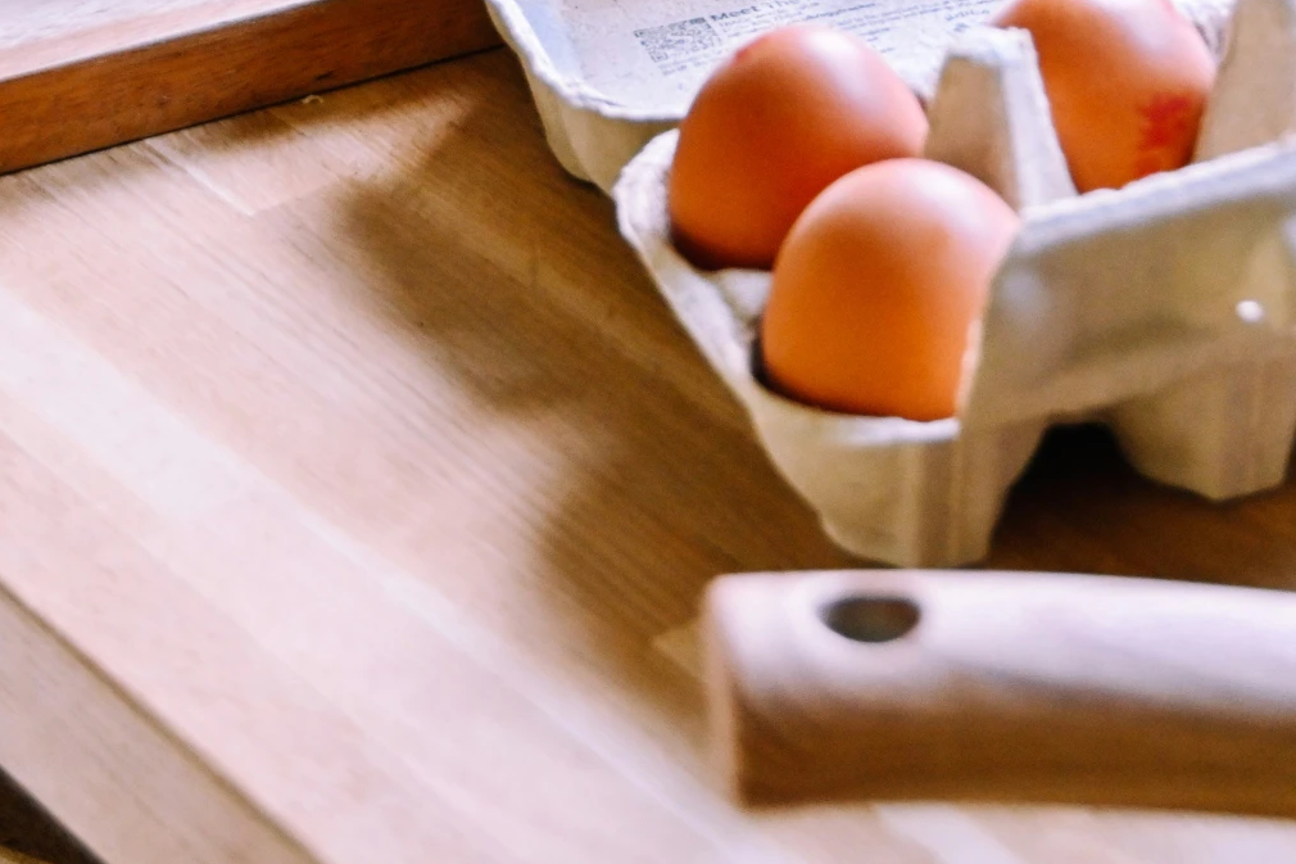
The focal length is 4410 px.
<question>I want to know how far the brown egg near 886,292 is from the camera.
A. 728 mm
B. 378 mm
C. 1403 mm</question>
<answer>A</answer>
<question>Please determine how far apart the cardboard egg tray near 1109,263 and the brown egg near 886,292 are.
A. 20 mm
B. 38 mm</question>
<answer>B</answer>
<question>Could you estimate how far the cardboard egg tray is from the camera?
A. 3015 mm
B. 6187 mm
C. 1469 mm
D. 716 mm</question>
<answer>D</answer>
